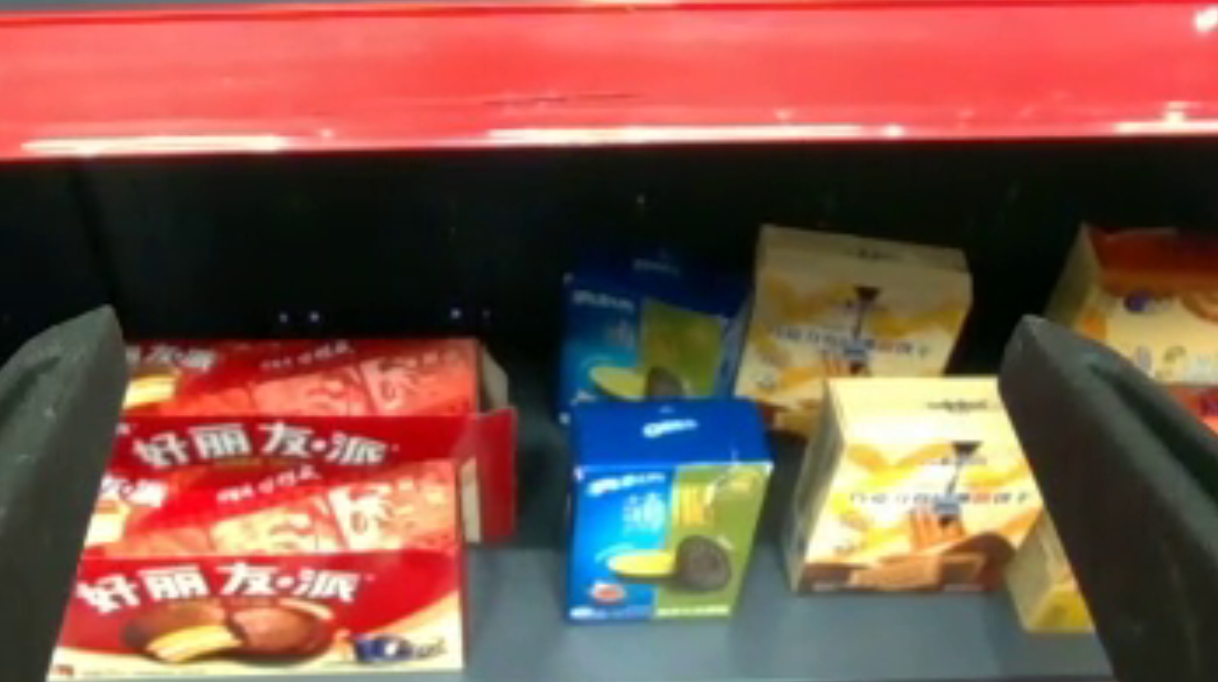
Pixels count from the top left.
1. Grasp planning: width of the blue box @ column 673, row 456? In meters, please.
0.097 m.
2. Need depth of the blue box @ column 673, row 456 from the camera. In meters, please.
0.569 m.
